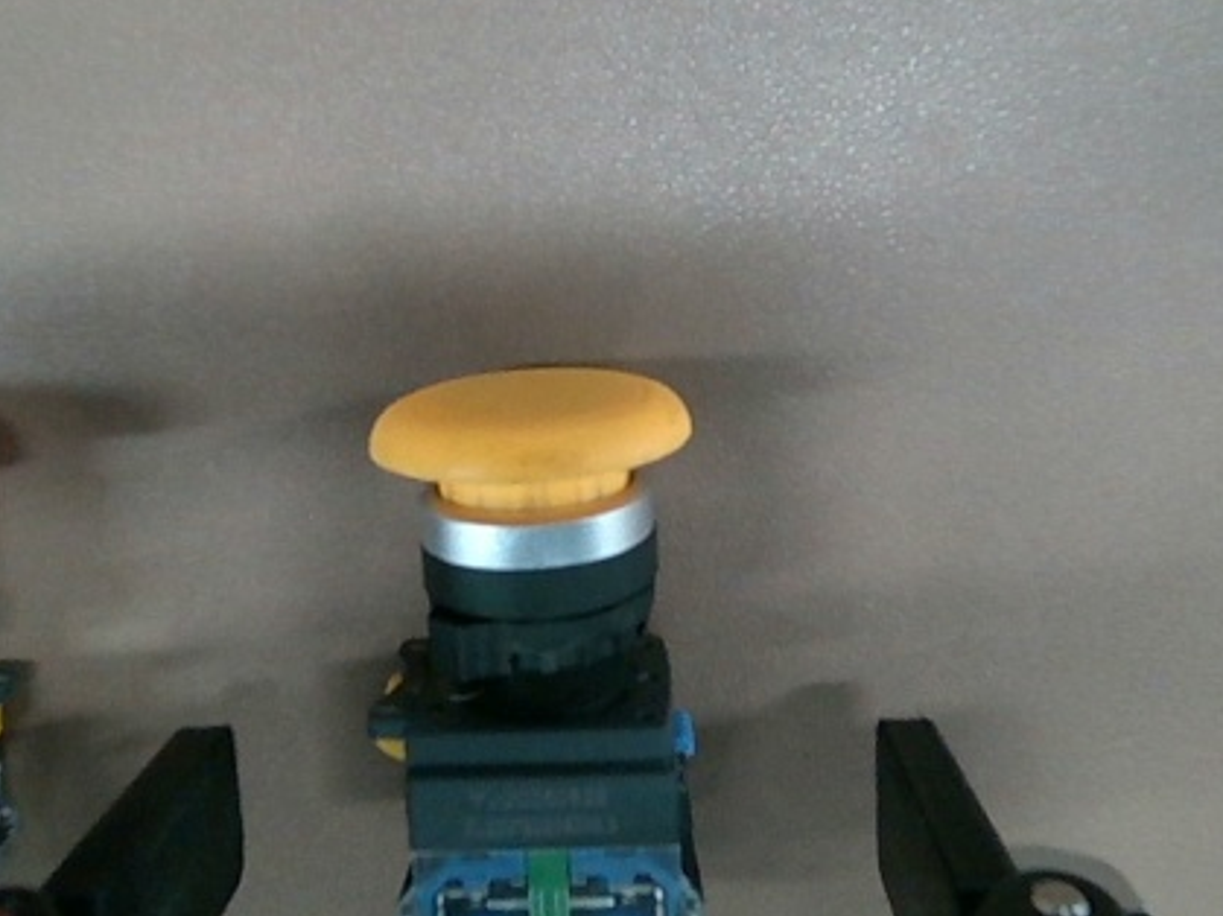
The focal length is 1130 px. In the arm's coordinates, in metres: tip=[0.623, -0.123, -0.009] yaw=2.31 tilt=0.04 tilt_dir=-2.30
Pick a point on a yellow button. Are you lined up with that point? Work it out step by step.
Yellow button: pixel (523, 441)
Going straight down, the gripper lands at: (557, 748)
Gap right in the image ≈ -0.002 m
Gap up in the image ≈ 0.049 m
Image right, in the arm's axes = (cos(yaw), sin(yaw)) = (cos(2.31), sin(2.31)) = (-0.674, 0.739)
Image up, in the arm's axes = (-sin(yaw), cos(yaw)) = (-0.739, -0.674)
Move = gap right · image right + gap up · image up = -0.002 · (-0.674, 0.739) + 0.049 · (-0.739, -0.674) = (-0.035, -0.035) m
Target = tip + move = (0.623, -0.123) + (-0.035, -0.035) = (0.588, -0.158) m
Length of the move = √((-0.035)² + (-0.035)²) = 0.049 m
Lined up (within 0.02 m)? 0.049 ≥ 0.02, so no
